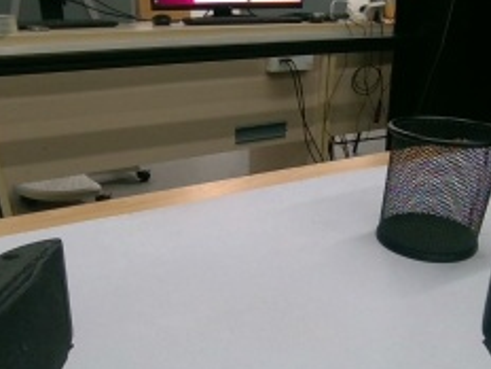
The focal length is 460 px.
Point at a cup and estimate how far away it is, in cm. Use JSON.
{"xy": [441, 189], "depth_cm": 34.2}
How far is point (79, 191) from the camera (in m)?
1.97
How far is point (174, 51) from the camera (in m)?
1.13
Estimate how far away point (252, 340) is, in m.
0.28
